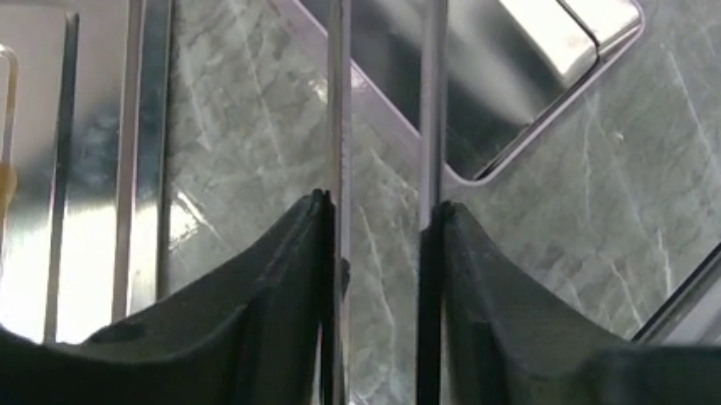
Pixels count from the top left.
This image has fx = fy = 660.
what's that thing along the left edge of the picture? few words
shiny metal tray with ridges
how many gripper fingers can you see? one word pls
two
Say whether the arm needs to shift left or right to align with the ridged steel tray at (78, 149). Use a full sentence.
With the gripper as reference, the ridged steel tray at (78, 149) sits to the left.
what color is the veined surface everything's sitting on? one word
grey
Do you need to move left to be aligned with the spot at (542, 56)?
no
